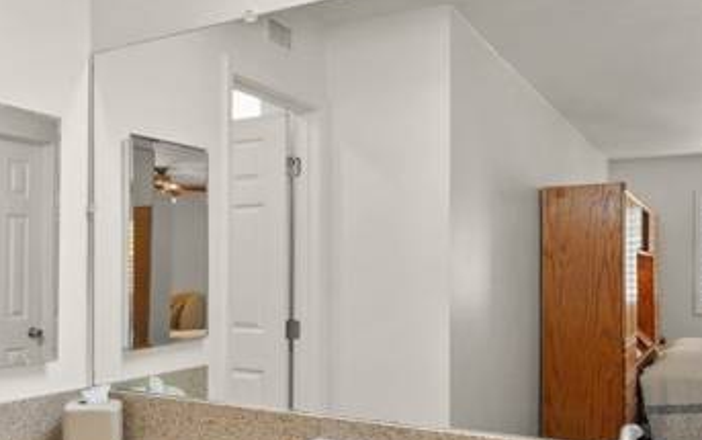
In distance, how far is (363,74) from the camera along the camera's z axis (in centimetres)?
170

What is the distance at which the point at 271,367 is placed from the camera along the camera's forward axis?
5.75 ft

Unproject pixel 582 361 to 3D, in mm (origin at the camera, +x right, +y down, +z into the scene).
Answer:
(414, 268, 1541)

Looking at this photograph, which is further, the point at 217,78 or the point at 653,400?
the point at 217,78

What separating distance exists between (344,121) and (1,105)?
811mm

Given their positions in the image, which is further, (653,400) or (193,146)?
(193,146)

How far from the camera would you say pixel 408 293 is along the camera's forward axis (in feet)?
5.37

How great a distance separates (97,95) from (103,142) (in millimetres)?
134

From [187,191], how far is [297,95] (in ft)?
1.23

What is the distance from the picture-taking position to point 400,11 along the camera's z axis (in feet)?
5.48

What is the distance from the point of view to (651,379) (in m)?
1.49

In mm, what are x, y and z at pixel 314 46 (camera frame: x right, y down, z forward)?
(-94, -388, 1742)

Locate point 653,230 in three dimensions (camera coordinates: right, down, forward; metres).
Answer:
(0.53, 0.02, 1.54)

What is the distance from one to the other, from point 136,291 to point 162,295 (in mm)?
86

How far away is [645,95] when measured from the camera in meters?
1.56

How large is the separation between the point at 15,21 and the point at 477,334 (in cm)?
131

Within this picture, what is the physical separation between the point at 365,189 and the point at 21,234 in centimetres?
84

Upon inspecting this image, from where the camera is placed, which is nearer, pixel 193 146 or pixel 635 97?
pixel 635 97

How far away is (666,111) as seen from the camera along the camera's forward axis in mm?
1544

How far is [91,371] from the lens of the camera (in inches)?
76.4

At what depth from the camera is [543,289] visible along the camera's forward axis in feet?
5.26
